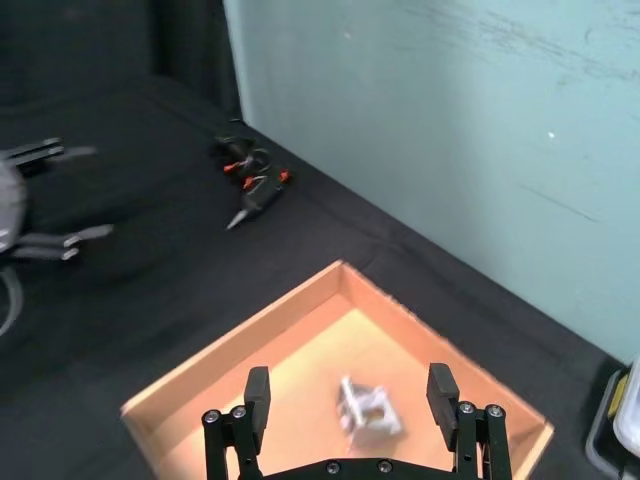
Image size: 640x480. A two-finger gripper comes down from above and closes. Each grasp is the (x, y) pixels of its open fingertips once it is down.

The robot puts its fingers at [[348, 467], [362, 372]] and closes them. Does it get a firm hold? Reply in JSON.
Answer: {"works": true}

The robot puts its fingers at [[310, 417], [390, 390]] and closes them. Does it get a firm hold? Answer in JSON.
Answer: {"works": true}

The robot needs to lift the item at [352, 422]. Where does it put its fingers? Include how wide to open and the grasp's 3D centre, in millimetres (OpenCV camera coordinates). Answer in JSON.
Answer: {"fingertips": [[343, 371], [379, 468]], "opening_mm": 72, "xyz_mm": [30, 126, 283]}

